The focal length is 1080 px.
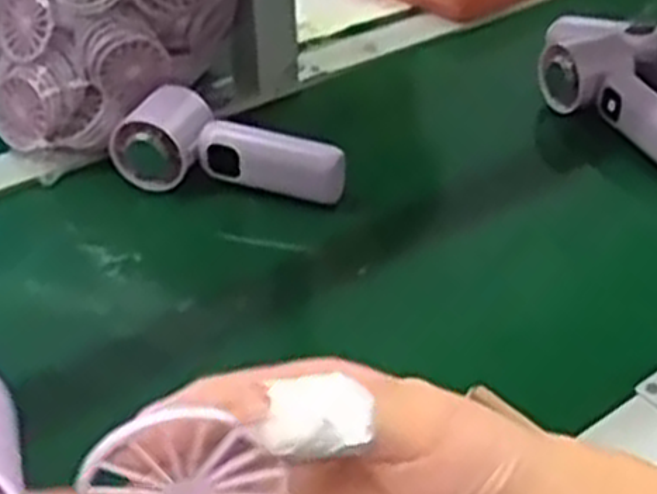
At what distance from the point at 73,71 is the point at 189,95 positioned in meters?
0.078

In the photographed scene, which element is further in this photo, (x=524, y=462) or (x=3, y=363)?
(x=3, y=363)

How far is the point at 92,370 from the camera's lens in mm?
1002

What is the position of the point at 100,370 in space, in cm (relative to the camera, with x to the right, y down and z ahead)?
(-20.6, 11.2, 100.5)

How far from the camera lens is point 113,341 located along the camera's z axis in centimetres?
99.5

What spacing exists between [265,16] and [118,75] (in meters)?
0.126

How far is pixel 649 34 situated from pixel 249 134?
35.3 cm

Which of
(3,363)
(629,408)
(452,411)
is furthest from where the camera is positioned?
(3,363)

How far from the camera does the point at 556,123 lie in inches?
33.23

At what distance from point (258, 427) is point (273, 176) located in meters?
0.477

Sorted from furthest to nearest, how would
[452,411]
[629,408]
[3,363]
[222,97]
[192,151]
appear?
1. [3,363]
2. [222,97]
3. [192,151]
4. [629,408]
5. [452,411]

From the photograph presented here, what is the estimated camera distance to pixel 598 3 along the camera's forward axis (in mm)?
1098

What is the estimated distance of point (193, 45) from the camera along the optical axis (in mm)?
789

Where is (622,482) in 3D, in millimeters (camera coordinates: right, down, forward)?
(88, 70, 318)

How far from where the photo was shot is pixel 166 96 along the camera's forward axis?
754mm

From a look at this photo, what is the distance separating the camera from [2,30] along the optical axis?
0.781 meters

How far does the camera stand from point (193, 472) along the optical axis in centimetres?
26.8

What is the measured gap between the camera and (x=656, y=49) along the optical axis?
2.820 feet

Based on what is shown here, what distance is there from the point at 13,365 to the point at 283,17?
399 millimetres

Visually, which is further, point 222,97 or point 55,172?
point 222,97

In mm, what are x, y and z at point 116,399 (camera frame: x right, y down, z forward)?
(-193, 139, 1011)

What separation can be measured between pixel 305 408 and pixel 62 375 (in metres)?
0.774

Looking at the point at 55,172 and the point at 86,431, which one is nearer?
the point at 55,172
